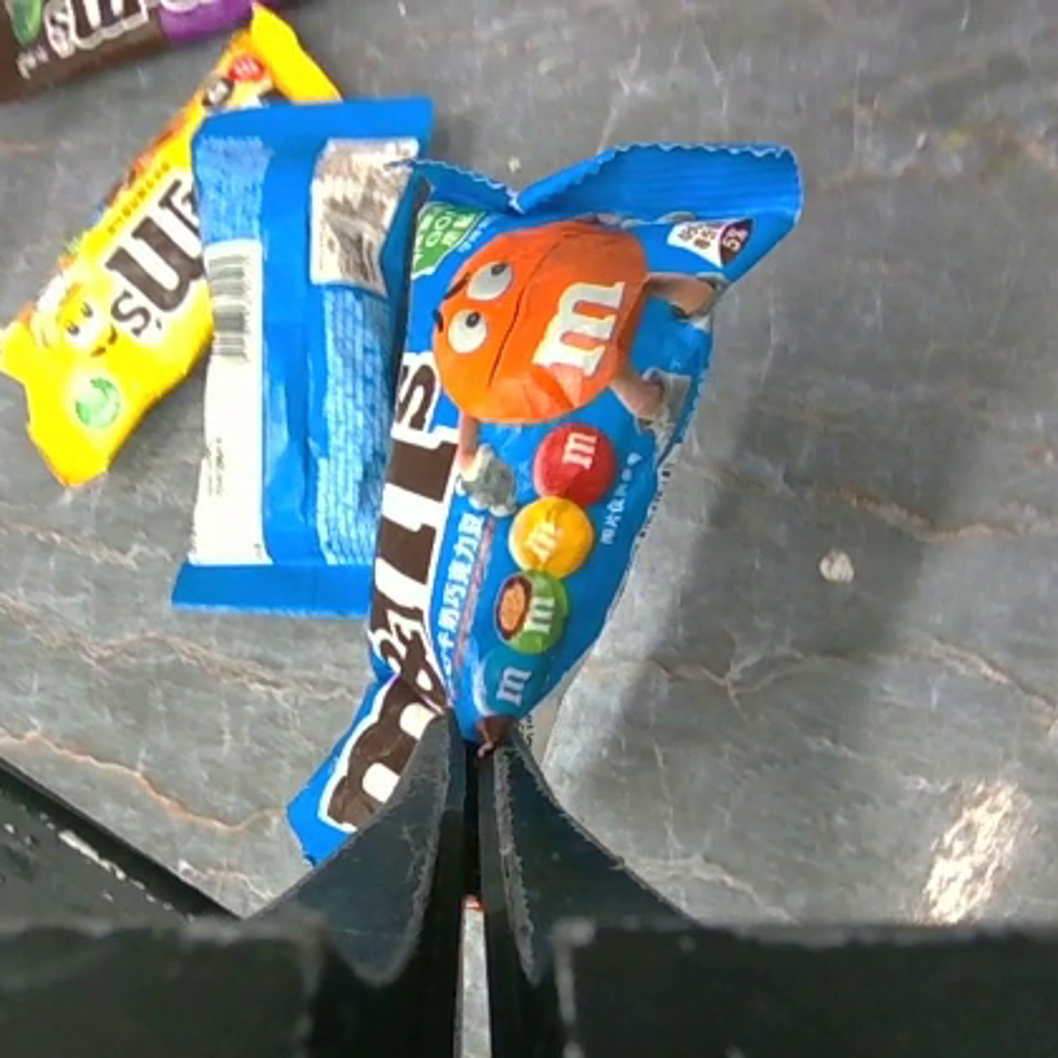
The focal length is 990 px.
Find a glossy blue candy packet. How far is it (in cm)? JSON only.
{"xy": [301, 182], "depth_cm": 24.7}
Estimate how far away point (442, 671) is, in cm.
13.5
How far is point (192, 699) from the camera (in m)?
0.283
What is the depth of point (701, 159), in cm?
12.5
